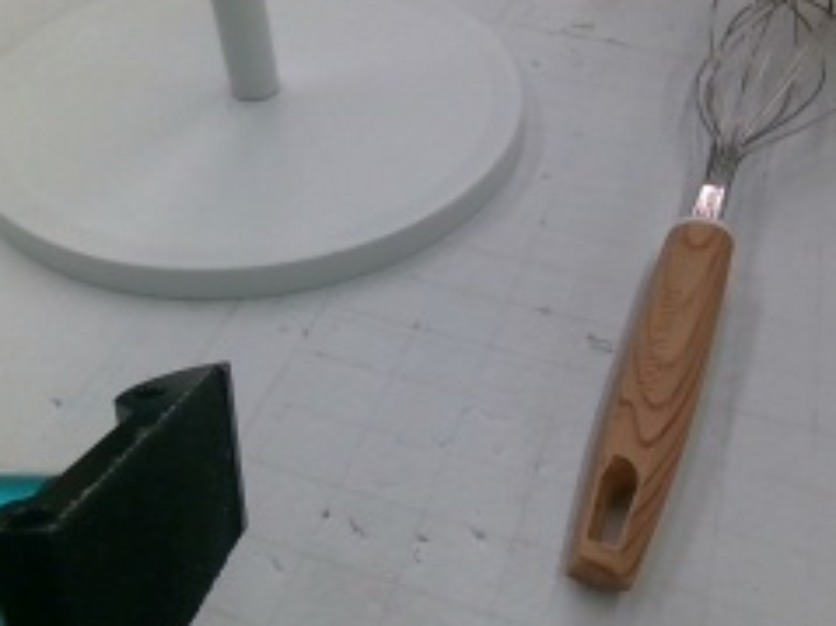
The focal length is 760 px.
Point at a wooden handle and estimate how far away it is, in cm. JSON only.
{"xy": [641, 424], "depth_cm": 19.1}
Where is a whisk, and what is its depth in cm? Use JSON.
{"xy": [781, 64], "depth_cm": 35.4}
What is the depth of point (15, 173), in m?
0.262
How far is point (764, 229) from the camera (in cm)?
27.4
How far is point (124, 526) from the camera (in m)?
0.073
